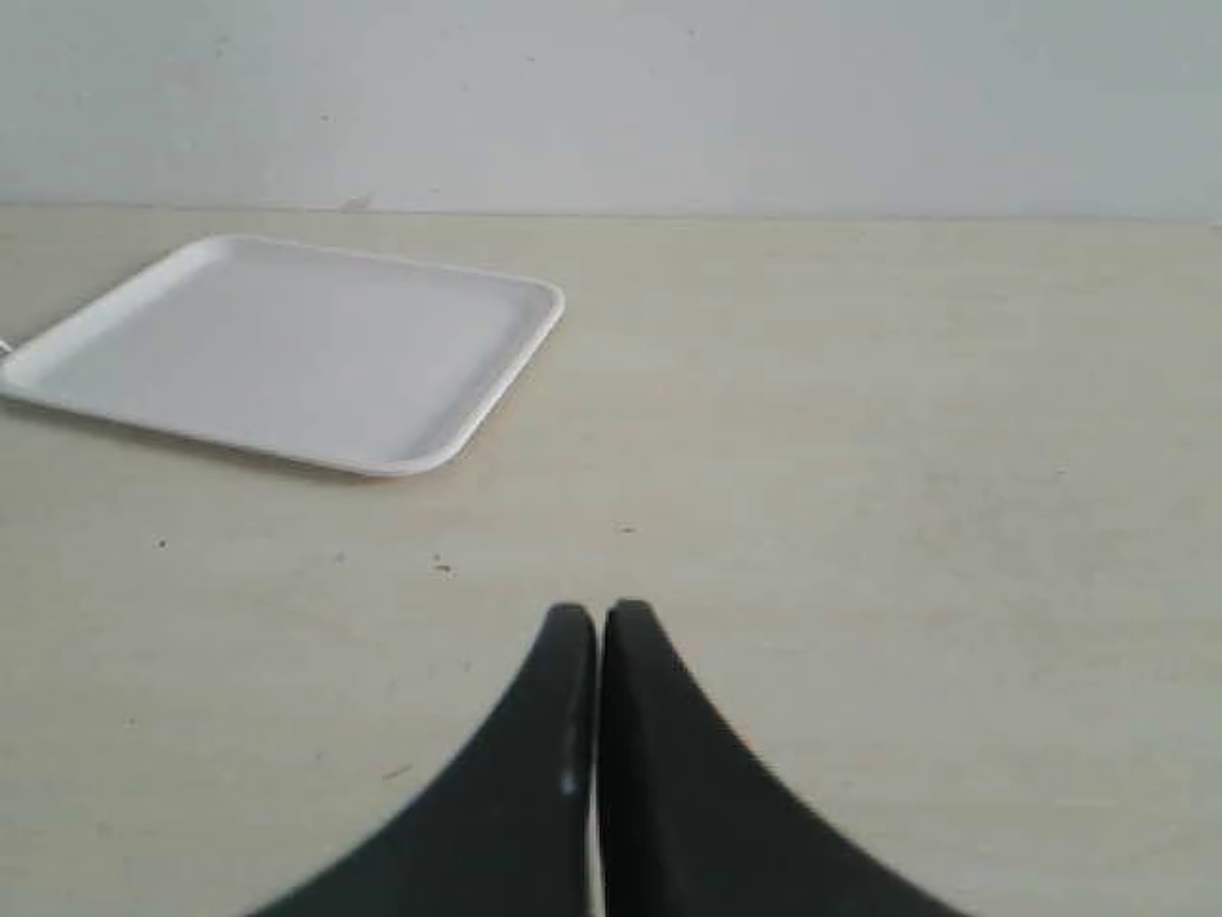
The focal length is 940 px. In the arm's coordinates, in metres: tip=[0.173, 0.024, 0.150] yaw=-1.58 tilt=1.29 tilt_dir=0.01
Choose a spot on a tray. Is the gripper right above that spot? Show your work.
Tray: at (333, 358)
Where the gripper would land: below the picture
Offset right in the picture ≈ -0.153 m
Offset up in the picture ≈ 0.357 m
Picture right, in the arm's axes = (cos(yaw), sin(yaw)) = (cos(-1.58), sin(-1.58)) = (-0.009, -1.000)
Picture up, in the arm's axes = (-sin(yaw), cos(yaw)) = (1.000, -0.009)
Move = offset right × picture right + offset up × picture up = -0.153 × (-0.009, -1.000) + 0.357 × (1.000, -0.009) = (0.358, 0.150) m
Goal = tip + move = (0.173, 0.024) + (0.358, 0.150) = (0.531, 0.174) m
Distance to move = √(0.358² + 0.150²) = 0.388 m
Lined up (within 0.02 m)? 0.388 ≥ 0.02, so no
